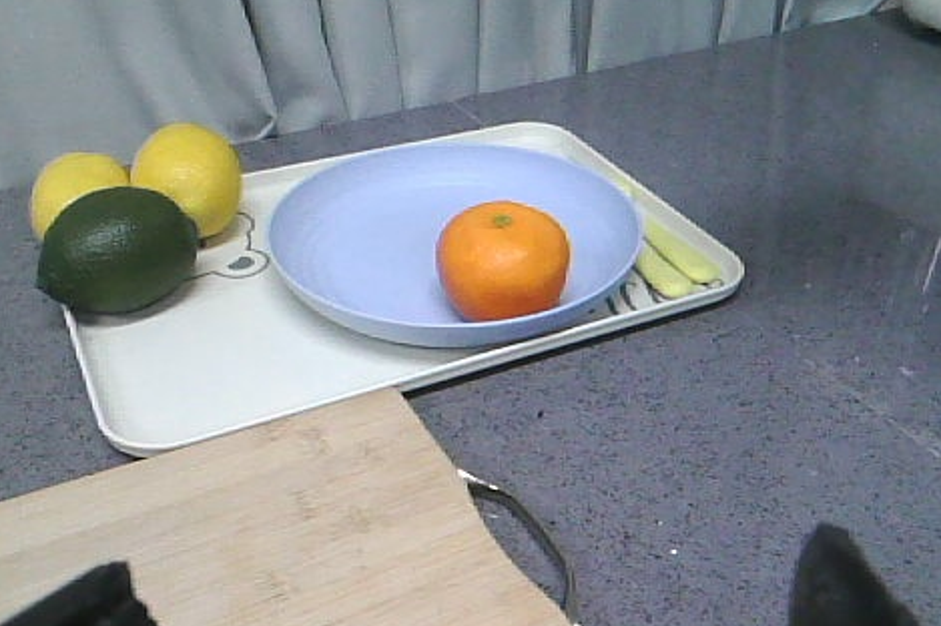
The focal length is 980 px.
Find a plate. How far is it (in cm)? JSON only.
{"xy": [356, 231], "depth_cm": 64.8}
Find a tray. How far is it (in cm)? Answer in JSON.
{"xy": [235, 352], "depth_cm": 54.4}
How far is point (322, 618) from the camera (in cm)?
38.6
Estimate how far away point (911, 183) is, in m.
0.711
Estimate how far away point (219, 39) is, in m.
0.707
